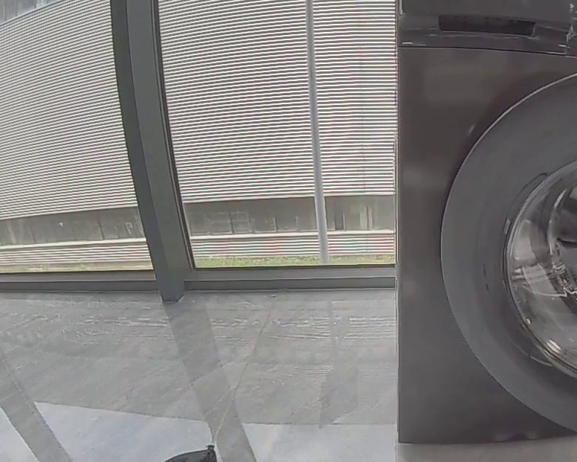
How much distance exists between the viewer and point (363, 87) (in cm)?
116.7

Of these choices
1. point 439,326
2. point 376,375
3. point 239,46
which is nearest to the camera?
point 439,326

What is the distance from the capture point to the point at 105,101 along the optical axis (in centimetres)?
134.7

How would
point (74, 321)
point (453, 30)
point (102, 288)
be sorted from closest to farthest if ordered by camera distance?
point (453, 30) → point (74, 321) → point (102, 288)

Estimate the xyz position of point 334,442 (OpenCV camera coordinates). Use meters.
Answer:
(0.079, 0.438, 0.736)

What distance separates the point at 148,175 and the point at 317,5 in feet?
2.453

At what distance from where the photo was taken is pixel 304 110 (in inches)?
48.81

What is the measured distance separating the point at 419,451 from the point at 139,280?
123.2 cm

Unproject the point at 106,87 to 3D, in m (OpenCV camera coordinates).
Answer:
(-0.655, -0.501, 1.326)

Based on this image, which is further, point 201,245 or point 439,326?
point 201,245

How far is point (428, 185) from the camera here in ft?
1.601

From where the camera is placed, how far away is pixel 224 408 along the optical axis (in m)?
0.885

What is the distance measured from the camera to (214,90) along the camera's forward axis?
50.57 inches

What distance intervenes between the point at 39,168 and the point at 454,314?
165.4 cm

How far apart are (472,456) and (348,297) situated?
28.68 inches

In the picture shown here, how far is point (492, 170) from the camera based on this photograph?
1.419 feet

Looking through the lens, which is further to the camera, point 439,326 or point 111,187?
point 111,187

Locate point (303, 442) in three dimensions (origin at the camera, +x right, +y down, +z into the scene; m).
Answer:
(0.016, 0.440, 0.750)

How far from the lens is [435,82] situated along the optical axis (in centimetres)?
44.0

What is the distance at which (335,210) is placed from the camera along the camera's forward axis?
1333 millimetres

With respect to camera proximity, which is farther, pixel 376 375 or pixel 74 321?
pixel 74 321

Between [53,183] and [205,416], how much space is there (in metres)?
1.181

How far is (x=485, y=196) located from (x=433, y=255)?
0.116m
